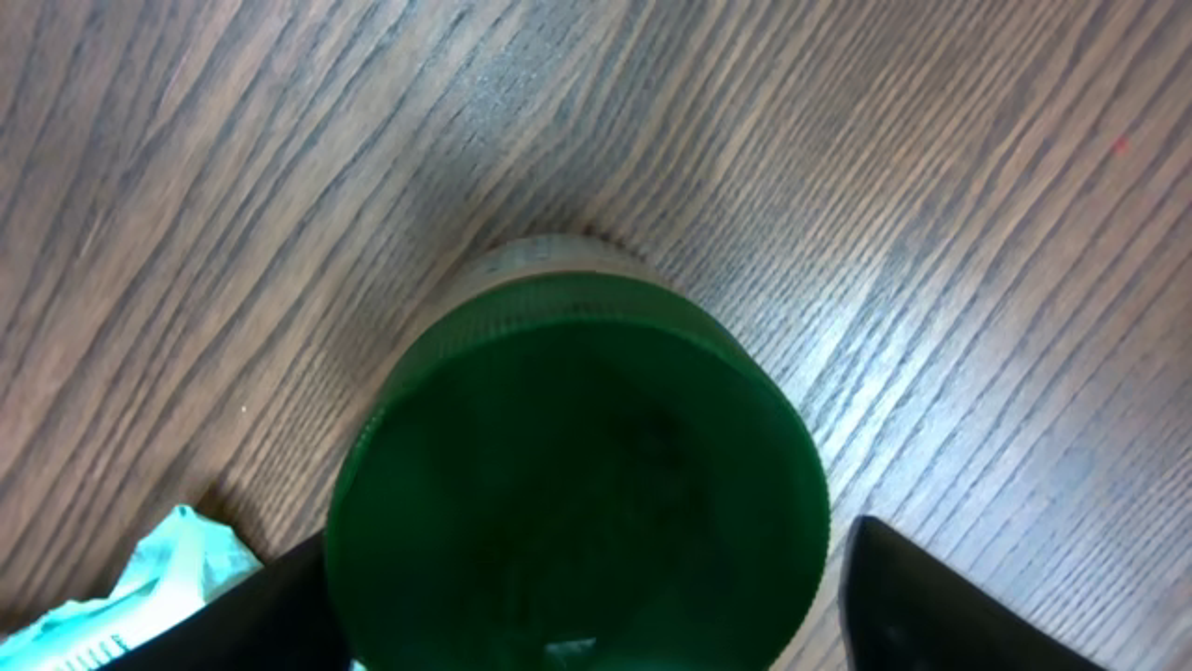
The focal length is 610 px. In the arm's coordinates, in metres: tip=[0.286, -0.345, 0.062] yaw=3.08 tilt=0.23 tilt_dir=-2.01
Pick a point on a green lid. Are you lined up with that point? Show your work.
Green lid: pixel (578, 522)
Going straight down, the gripper lands at: (592, 551)
Offset right in the image ≈ -0.003 m
Offset up in the image ≈ 0.015 m
Image right, in the arm's axes = (cos(yaw), sin(yaw)) = (cos(3.08), sin(3.08)) = (-0.998, 0.062)
Image up, in the arm's axes = (-sin(yaw), cos(yaw)) = (-0.062, -0.998)
Move = offset right · image right + offset up · image up = -0.003 · (-0.998, 0.062) + 0.015 · (-0.062, -0.998) = (0.002, -0.015) m
New position = tip + move = (0.286, -0.345) + (0.002, -0.015) = (0.288, -0.360) m
Distance to move = √(0.002² + (-0.015)²) = 0.015 m
Lined up (within 0.02 m)? 0.015 < 0.02, so yes
